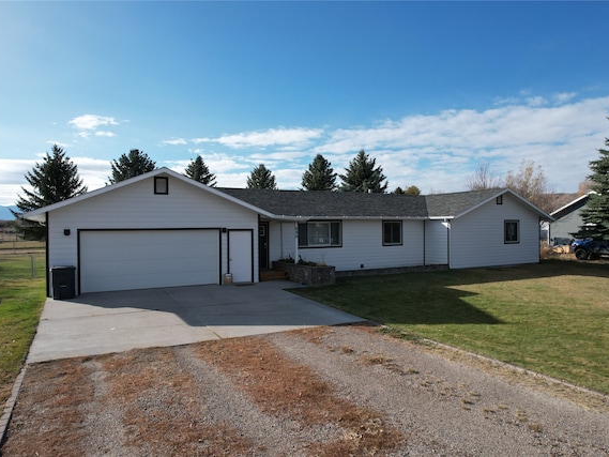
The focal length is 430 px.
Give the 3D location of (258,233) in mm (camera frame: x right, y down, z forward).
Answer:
(-1757, 207, 16557)

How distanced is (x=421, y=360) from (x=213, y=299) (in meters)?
7.25

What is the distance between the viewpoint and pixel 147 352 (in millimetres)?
7326

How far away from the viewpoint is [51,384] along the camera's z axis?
5876 mm

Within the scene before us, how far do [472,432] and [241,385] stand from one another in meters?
2.89

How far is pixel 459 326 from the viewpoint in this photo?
29.5 feet

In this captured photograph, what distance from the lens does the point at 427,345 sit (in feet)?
25.1

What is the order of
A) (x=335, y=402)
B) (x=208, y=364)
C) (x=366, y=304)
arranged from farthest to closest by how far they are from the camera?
(x=366, y=304)
(x=208, y=364)
(x=335, y=402)

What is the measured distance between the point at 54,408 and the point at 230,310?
230 inches

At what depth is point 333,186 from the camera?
48.8m

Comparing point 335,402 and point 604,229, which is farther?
point 604,229

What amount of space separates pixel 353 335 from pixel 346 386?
108 inches

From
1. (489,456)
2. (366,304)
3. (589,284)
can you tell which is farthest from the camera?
(589,284)

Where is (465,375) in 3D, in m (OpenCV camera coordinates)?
(2.27, 2.07, 6.07)

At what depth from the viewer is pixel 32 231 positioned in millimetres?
37484

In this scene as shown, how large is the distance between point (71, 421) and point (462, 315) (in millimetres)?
8353

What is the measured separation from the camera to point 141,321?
382 inches

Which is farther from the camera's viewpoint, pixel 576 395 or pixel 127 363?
pixel 127 363

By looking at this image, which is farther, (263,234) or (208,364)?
(263,234)

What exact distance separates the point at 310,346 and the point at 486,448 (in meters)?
3.95

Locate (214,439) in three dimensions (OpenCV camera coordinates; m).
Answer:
(-0.89, 2.09, 4.29)

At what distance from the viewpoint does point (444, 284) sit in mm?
15416

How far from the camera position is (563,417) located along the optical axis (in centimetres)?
469
